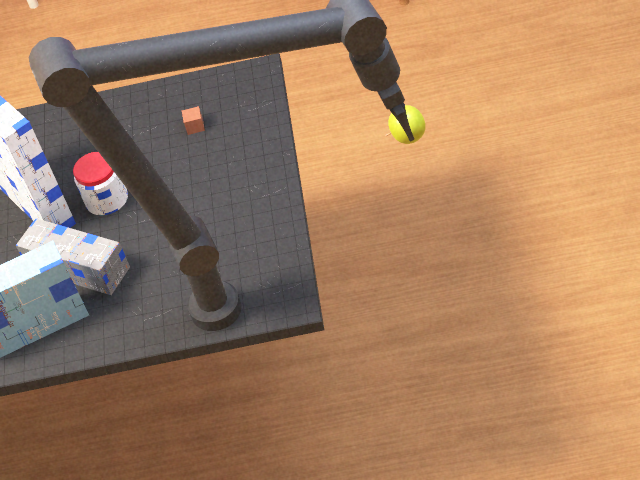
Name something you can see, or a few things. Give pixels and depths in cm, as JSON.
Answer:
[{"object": "cube", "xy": [193, 120], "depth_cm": 289.6}]

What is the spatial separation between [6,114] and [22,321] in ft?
1.228

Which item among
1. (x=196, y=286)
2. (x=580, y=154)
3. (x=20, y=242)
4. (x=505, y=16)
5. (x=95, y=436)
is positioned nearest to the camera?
(x=196, y=286)

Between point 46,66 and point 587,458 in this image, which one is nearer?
point 46,66

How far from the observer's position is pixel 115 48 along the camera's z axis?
2.122 m

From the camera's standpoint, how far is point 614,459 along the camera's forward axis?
304.4cm

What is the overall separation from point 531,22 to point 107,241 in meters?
1.693

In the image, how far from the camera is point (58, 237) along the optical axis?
106.25 inches

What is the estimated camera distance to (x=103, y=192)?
276.5 cm

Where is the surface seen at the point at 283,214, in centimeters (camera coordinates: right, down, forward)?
(-6.9, -4.8, 274.2)

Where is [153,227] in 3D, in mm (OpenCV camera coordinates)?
(-318, -24, 2777)

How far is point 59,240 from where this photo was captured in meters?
2.693

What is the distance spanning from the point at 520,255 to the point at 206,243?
1.195m

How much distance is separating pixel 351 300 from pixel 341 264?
4.52 inches

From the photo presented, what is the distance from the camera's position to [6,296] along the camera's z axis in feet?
8.332

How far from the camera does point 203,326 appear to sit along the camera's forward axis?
258.3 cm

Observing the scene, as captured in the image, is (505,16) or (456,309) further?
(505,16)

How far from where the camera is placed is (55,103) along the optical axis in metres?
2.107
